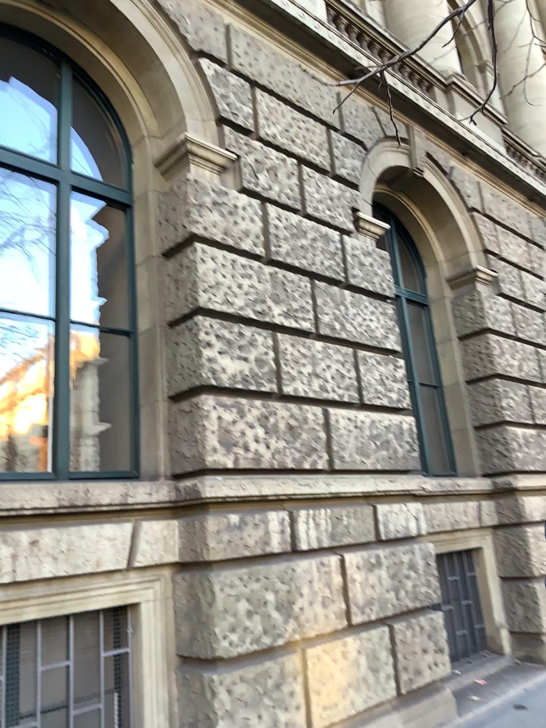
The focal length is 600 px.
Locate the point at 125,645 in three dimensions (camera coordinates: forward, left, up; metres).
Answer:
(3.37, 0.82, -1.61)

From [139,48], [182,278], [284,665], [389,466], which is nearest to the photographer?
[284,665]

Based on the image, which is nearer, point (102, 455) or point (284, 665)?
point (284, 665)

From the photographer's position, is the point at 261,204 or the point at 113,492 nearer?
the point at 113,492

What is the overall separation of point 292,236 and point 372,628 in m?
2.87

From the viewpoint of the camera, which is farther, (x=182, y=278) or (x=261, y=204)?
(x=261, y=204)

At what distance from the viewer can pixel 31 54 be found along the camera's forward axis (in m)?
4.18

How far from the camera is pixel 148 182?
4344 millimetres

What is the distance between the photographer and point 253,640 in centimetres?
347

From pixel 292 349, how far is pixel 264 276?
1.85 feet

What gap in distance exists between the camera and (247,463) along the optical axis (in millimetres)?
3727

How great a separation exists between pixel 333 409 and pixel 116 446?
1.71 m

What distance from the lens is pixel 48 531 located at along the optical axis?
3.12 m

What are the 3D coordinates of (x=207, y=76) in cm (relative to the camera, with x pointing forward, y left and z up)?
(445, 47, 205)

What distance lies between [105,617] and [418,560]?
2.46m

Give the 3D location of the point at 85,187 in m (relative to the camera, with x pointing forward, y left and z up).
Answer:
(4.18, 1.29, 1.16)

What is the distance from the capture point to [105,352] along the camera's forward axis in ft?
15.4

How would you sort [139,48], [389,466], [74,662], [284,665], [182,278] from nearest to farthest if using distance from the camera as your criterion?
[74,662]
[284,665]
[182,278]
[139,48]
[389,466]

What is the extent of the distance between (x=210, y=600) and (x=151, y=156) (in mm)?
3035

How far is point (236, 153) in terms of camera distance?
4.45 m

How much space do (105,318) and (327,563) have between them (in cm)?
242

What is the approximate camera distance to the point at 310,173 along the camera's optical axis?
498 centimetres

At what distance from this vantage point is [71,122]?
4.25 metres
